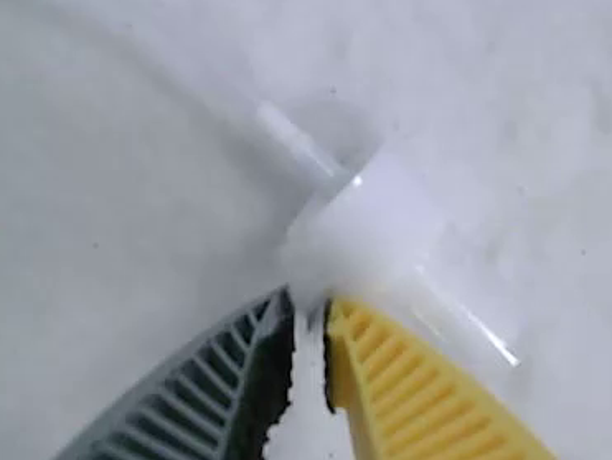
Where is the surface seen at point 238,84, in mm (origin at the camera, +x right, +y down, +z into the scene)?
(-12, -27, 136)

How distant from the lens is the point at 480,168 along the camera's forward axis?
0.131 meters

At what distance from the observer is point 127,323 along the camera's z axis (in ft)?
0.496

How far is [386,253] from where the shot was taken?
0.424ft

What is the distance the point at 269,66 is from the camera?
13.5cm

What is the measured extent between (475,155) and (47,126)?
0.081 meters

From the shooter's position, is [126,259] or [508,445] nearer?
[508,445]

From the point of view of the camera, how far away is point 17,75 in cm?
14.4

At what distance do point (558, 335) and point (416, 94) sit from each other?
51 mm

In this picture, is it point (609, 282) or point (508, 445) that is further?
point (609, 282)

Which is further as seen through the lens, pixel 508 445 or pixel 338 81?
pixel 338 81

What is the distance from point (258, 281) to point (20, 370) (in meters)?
0.054

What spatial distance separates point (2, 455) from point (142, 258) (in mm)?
54

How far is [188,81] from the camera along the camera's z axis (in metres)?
0.138

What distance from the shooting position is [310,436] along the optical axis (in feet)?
0.489

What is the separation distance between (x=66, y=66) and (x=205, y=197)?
35 mm

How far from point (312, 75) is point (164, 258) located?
0.046 metres

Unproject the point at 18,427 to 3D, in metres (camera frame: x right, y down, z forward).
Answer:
(-0.059, 0.041, 0.160)

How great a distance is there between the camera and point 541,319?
135mm

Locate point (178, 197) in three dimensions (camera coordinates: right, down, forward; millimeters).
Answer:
(-24, -6, 143)

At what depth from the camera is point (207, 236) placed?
0.144 metres
